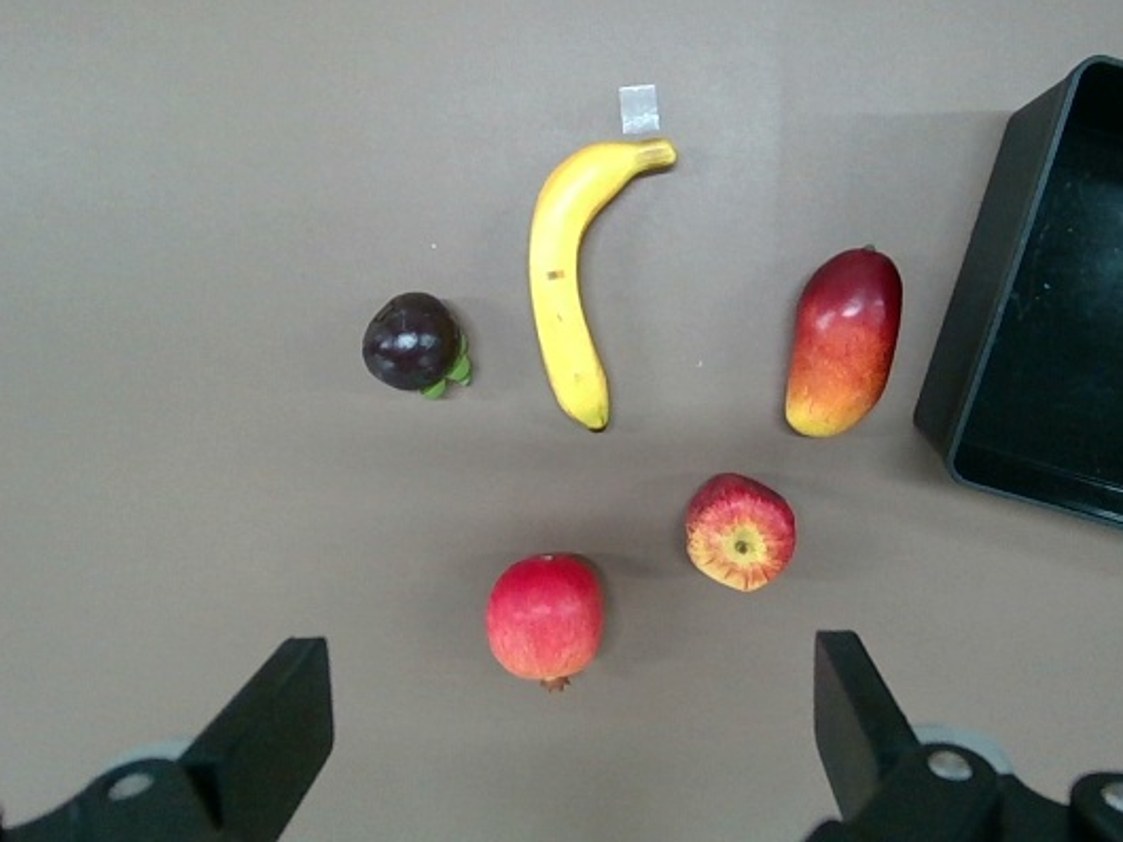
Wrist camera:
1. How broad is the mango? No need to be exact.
6 cm
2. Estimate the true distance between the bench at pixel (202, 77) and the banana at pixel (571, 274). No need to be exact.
28 cm
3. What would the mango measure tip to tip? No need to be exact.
12 cm
